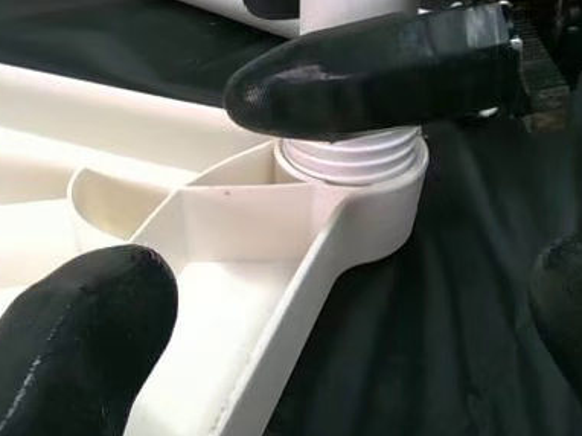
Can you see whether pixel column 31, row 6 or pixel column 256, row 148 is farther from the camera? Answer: Between pixel column 256, row 148 and pixel column 31, row 6, the one that lies farther from the camera is pixel column 31, row 6.
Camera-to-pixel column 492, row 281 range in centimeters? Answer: Along the camera's viewing axis, pixel column 492, row 281 is 20.8 cm out.
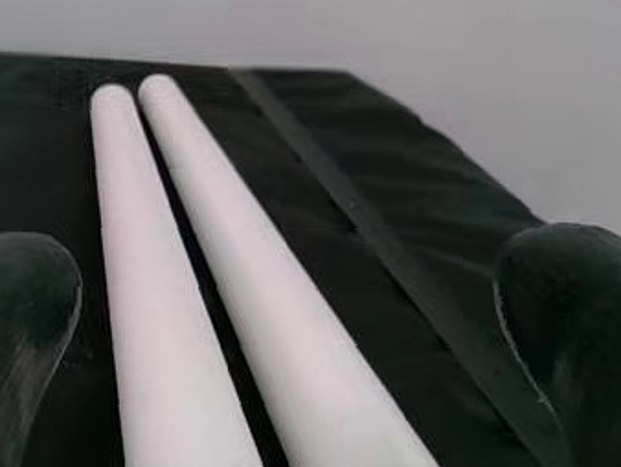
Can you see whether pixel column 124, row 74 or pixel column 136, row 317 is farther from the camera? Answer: Between pixel column 136, row 317 and pixel column 124, row 74, the one that lies farther from the camera is pixel column 124, row 74.
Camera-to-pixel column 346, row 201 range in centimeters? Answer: Along the camera's viewing axis, pixel column 346, row 201 is 37.7 cm out.
